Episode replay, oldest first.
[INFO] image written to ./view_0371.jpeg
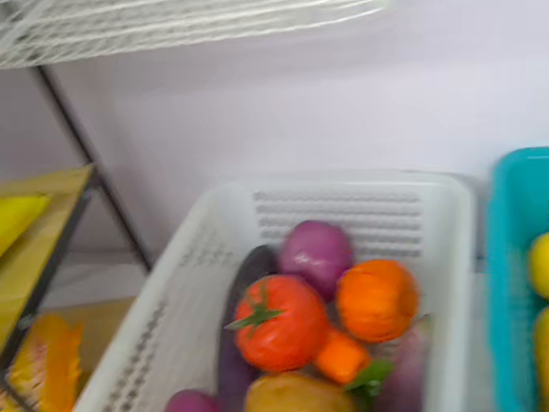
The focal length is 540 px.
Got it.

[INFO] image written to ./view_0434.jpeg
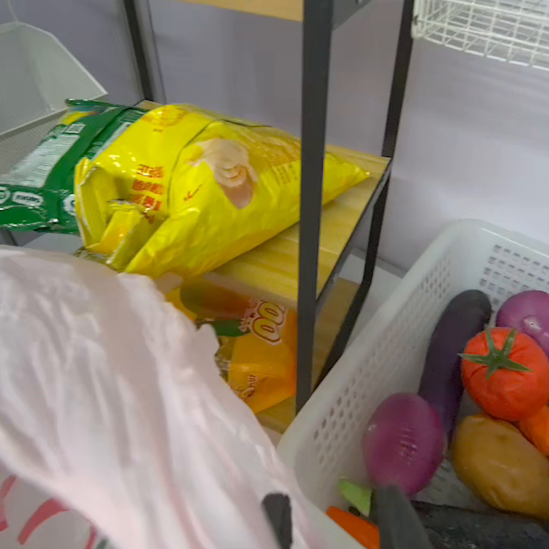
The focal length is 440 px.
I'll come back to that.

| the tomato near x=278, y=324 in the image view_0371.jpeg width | 3.0in |
